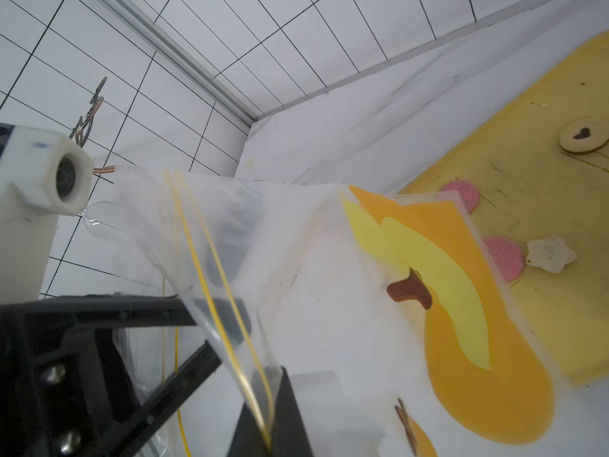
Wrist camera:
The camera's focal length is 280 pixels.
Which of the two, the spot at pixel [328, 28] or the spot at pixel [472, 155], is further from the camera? the spot at pixel [328, 28]
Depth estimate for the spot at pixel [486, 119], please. 350 mm
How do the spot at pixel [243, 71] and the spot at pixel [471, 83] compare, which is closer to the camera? the spot at pixel [471, 83]
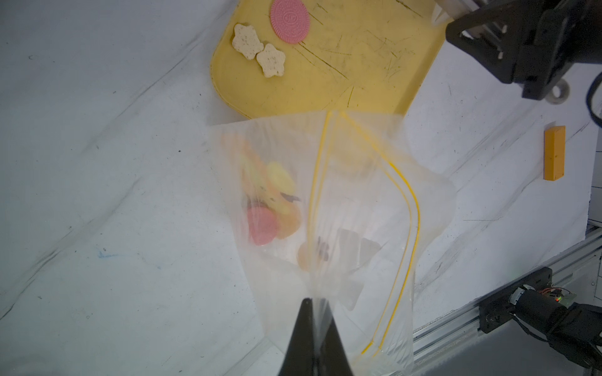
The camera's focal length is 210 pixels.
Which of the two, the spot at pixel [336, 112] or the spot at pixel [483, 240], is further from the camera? the spot at pixel [483, 240]
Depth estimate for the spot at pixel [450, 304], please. 391 mm
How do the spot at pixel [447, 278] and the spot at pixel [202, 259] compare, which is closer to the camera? the spot at pixel [202, 259]
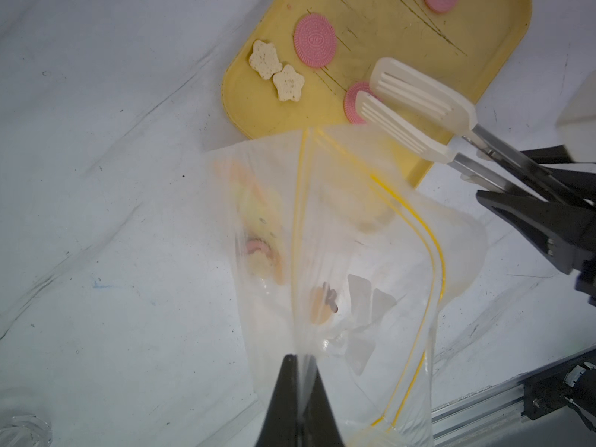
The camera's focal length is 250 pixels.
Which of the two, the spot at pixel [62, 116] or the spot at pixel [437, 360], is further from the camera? the spot at pixel [437, 360]
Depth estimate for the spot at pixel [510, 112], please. 310 mm
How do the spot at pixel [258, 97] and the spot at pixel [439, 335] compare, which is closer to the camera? the spot at pixel [258, 97]
